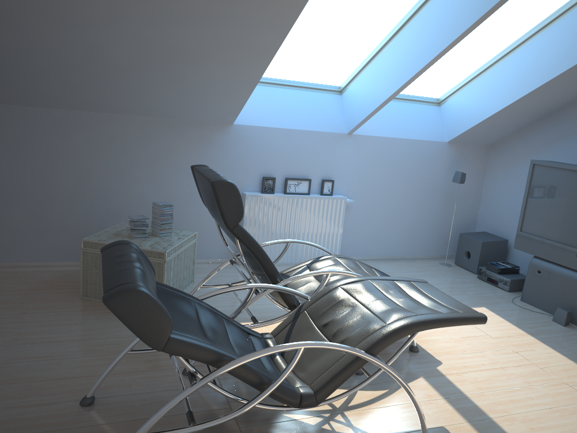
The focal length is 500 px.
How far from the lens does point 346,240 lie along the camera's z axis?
5969 mm

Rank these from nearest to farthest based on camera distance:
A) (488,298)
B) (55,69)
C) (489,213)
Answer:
1. (55,69)
2. (488,298)
3. (489,213)

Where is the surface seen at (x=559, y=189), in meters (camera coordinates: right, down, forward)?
(2.64, -0.26, 4.87)

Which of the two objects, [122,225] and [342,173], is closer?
[122,225]

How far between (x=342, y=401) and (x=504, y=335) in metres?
1.95

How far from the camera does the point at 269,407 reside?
237cm

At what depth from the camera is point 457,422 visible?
9.69ft

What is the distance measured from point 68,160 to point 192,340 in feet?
10.5

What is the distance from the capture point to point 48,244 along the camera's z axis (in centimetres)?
480

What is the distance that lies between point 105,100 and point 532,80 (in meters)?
4.11

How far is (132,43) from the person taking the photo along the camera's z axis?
368cm

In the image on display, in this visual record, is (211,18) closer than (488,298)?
Yes

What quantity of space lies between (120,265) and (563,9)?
4.60 metres

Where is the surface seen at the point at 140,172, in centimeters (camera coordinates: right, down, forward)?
(-147, -43, 495)

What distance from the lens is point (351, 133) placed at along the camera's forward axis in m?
5.66

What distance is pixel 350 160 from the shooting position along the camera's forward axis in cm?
574

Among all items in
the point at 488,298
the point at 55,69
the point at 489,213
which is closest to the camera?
the point at 55,69

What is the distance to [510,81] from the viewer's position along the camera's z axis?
5.23 meters

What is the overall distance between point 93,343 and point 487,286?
4141 mm

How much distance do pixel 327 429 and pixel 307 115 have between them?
142 inches

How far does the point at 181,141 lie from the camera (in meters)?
5.02

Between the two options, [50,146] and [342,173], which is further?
[342,173]

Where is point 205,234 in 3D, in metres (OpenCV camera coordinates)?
(-0.88, 0.19, 5.33)
